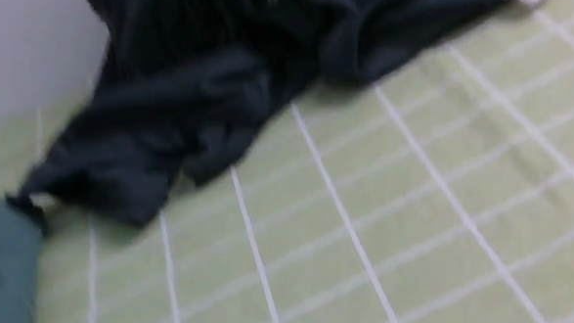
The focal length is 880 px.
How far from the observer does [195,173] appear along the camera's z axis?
20.38 inches

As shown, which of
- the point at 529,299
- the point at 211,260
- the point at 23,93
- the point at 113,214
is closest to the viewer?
the point at 529,299

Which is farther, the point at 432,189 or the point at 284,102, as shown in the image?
the point at 284,102

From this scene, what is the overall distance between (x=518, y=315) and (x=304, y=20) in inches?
9.94

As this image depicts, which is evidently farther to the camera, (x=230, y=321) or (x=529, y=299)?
(x=230, y=321)

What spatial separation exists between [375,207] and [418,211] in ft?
0.084

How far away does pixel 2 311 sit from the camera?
44.2 cm

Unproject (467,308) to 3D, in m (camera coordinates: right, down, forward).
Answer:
(0.072, 0.058, 0.349)

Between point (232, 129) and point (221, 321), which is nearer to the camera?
point (221, 321)

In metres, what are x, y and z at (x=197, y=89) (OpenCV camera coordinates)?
(-0.053, -0.042, 0.526)

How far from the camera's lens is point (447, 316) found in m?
0.351

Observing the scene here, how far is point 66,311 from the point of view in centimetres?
47.8

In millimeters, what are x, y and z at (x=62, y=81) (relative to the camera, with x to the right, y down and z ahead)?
(-191, -67, 760)

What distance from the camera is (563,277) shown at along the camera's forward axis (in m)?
0.341

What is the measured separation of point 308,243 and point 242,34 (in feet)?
0.551

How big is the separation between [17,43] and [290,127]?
31.4cm

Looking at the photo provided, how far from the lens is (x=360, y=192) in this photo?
0.447 meters

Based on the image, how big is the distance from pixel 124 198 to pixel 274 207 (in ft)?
0.331

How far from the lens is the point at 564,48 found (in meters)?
0.470

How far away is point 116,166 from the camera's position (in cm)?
52.9

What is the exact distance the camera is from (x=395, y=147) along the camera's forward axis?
465 mm

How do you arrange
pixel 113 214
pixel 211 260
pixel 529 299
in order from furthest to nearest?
1. pixel 113 214
2. pixel 211 260
3. pixel 529 299

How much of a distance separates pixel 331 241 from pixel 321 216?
0.86 inches
